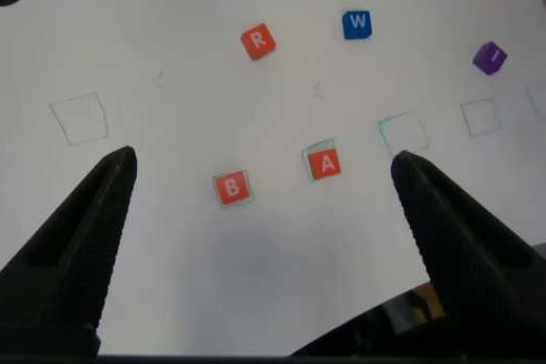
Find the distance between the purple block at (x=490, y=57) and the camera. [centimetres]
Approx. 43.8 cm
width of the purple block at (x=490, y=57)? [centimetres]
Approx. 3.4 cm
